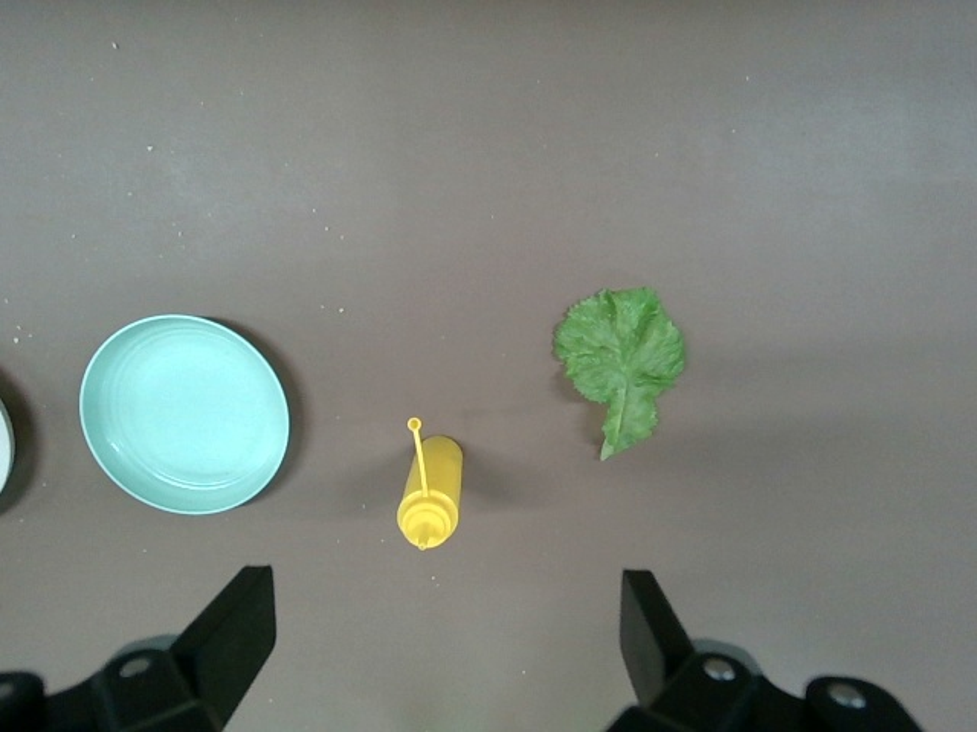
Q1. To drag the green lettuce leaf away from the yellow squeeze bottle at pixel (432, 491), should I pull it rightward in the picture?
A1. yes

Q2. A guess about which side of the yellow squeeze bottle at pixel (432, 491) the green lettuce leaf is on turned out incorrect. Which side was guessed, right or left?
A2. left

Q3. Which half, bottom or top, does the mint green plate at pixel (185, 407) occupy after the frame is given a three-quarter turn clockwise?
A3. bottom

